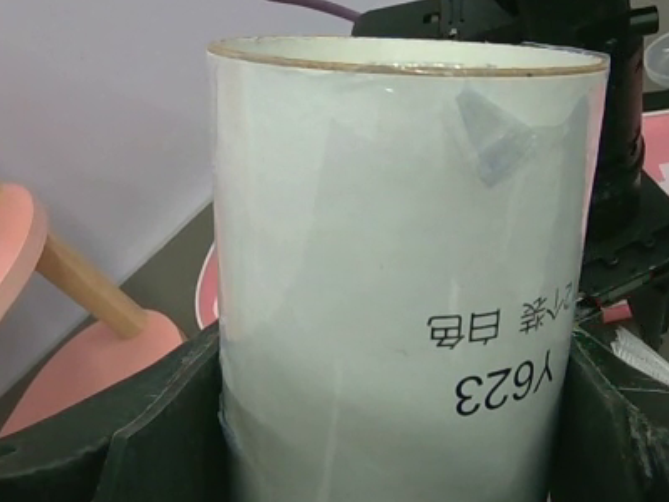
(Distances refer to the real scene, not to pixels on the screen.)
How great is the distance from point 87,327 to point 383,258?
0.660 metres

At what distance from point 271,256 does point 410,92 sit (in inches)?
1.14

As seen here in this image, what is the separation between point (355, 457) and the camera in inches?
3.59

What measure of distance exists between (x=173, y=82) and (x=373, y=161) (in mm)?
661

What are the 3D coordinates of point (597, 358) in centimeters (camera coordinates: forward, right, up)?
(11.0, 4.6, -1.9)

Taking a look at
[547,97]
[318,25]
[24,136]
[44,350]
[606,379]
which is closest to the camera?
[547,97]

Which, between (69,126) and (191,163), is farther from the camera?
(191,163)

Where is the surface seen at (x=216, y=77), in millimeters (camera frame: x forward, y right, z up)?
(87, -15, 23)

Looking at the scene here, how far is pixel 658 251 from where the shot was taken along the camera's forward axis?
303mm

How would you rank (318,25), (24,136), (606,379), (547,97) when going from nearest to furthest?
(547,97)
(606,379)
(24,136)
(318,25)

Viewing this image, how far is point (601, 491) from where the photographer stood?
94 mm

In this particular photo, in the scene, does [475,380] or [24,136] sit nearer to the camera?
[475,380]

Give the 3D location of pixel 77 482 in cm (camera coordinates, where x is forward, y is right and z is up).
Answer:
(7.0, -2.7, -2.4)

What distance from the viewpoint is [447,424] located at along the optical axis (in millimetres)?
89

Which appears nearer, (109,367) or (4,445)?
(4,445)

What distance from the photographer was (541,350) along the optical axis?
92 mm

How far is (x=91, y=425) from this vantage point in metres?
0.088

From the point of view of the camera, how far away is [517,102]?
0.074 m

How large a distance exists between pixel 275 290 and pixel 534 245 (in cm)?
3.5

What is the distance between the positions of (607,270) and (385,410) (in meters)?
0.252

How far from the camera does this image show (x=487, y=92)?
0.236ft

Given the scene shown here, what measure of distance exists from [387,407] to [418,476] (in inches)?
0.48

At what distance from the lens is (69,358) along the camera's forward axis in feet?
1.997
